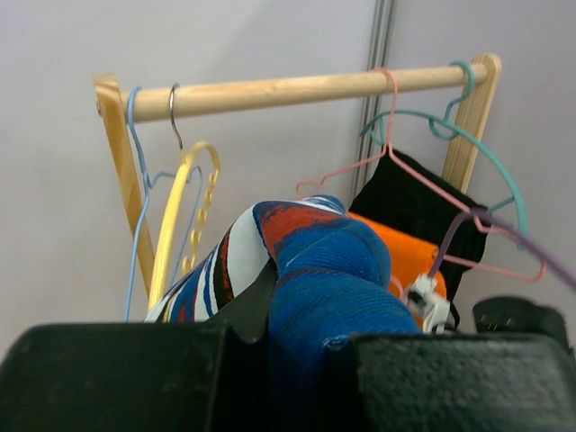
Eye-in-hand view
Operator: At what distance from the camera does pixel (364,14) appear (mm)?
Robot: About 721 mm
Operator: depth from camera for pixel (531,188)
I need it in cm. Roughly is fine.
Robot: About 56 cm
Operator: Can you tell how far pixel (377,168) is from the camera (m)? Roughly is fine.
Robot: About 0.67 m
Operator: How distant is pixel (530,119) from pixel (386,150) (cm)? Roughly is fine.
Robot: About 23 cm
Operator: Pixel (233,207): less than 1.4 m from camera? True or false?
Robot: True
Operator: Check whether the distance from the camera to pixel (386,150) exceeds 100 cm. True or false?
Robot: False
